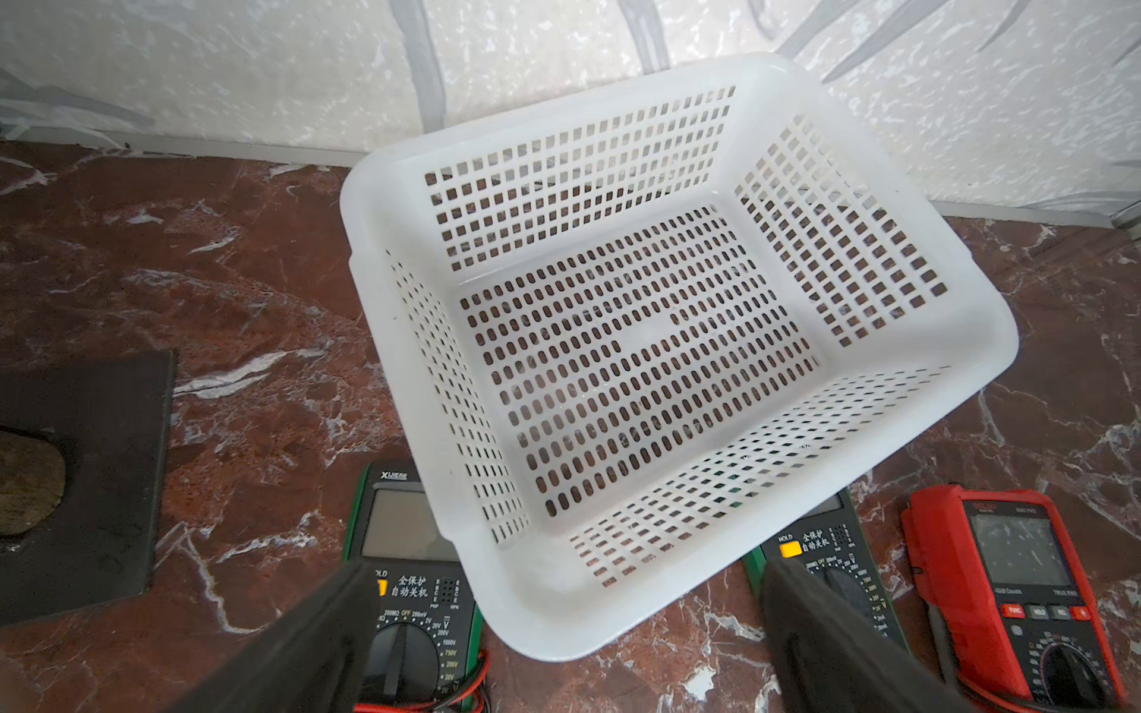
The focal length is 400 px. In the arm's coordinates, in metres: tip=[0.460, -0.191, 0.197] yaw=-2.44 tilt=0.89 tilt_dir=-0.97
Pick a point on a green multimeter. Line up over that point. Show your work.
Green multimeter: pixel (429, 625)
Spot straight below the gripper: (537, 561)
Error right in the image ≈ -0.055 m
Error up in the image ≈ -0.031 m
Image right, in the arm's axes = (cos(yaw), sin(yaw)) = (cos(-2.44), sin(-2.44)) = (-0.764, -0.645)
Image up, in the arm's axes = (-sin(yaw), cos(yaw)) = (0.645, -0.764)
Move = error right · image right + error up · image up = -0.055 · (-0.764, -0.645) + (-0.031) · (0.645, -0.764) = (0.022, 0.059) m
New position = tip + move = (0.460, -0.191) + (0.022, 0.059) = (0.482, -0.132) m
Length of the move = √(0.022² + 0.059²) = 0.063 m
Lined up already (within 0.02 m)? 0.063 ≥ 0.02, so no
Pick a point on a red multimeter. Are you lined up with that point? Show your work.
Red multimeter: pixel (992, 553)
Spot straight below the gripper: (537, 561)
Error right in the image ≈ 0.293 m
Error up in the image ≈ 0.001 m
Image right, in the arm's axes = (cos(yaw), sin(yaw)) = (cos(-2.44), sin(-2.44)) = (-0.764, -0.645)
Image up, in the arm's axes = (-sin(yaw), cos(yaw)) = (0.645, -0.764)
Move = error right · image right + error up · image up = 0.293 · (-0.764, -0.645) + 0.001 · (0.645, -0.764) = (-0.223, -0.190) m
New position = tip + move = (0.460, -0.191) + (-0.223, -0.190) = (0.237, -0.381) m
Length of the move = √((-0.223)² + (-0.190)²) = 0.293 m
Lined up (within 0.02 m)? 0.293 ≥ 0.02, so no
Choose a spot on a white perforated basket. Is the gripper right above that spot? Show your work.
White perforated basket: pixel (679, 310)
Spot straight below the gripper: (537, 561)
Error right in the image ≈ 0.117 m
Error up in the image ≈ 0.174 m
Image right, in the arm's axes = (cos(yaw), sin(yaw)) = (cos(-2.44), sin(-2.44)) = (-0.764, -0.645)
Image up, in the arm's axes = (-sin(yaw), cos(yaw)) = (0.645, -0.764)
Move = error right · image right + error up · image up = 0.117 · (-0.764, -0.645) + 0.174 · (0.645, -0.764) = (0.023, -0.208) m
New position = tip + move = (0.460, -0.191) + (0.023, -0.208) = (0.483, -0.399) m
Length of the move = √(0.023² + (-0.208)²) = 0.209 m
Lined up (within 0.02 m)? 0.209 ≥ 0.02, so no
